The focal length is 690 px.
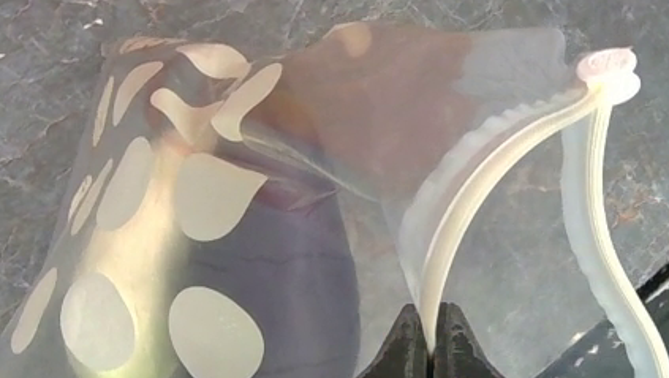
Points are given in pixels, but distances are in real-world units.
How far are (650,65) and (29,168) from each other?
0.37m

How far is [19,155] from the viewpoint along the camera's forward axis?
348mm

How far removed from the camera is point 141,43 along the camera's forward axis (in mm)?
363

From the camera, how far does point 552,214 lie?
400mm

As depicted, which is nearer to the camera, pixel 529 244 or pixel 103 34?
pixel 103 34

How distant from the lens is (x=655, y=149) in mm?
425

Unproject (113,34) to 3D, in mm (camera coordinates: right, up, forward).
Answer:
(-109, 77, 369)

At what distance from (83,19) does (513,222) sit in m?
0.25

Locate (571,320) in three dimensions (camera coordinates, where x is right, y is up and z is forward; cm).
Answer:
(14.2, -7.8, 39.0)

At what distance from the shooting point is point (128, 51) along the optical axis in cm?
36.2

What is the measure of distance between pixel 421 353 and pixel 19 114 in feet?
0.97

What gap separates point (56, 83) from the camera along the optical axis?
1.176 ft

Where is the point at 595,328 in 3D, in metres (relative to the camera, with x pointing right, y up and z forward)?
(0.158, -0.084, 0.391)

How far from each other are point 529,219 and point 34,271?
261 mm

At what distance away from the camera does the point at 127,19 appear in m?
0.37

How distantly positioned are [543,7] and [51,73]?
282 mm

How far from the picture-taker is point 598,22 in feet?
1.42

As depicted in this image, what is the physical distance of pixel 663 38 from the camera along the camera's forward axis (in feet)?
1.45

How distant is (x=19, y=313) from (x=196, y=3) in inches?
6.94
